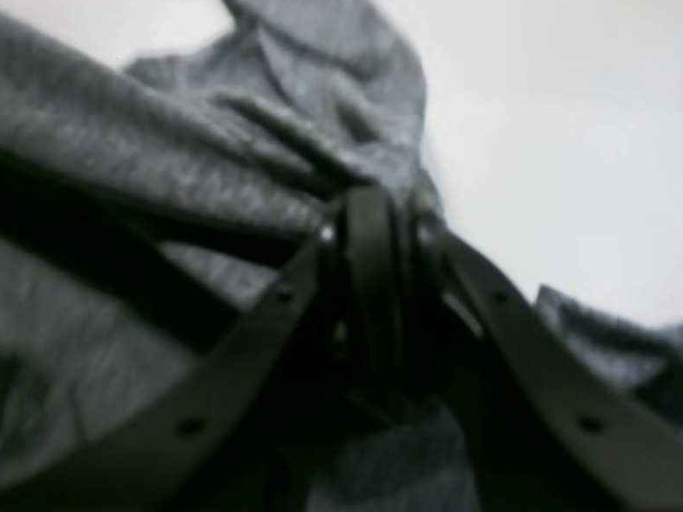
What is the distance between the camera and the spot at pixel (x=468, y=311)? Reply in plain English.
Roughly 3.3 in from the viewpoint.
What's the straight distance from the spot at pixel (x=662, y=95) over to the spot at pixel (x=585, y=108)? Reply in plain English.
1.9 in
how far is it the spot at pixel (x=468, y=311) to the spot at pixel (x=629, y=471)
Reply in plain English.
About 1.6 in, straight-line.
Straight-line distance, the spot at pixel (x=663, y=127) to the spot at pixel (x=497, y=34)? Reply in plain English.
Around 3.9 in.
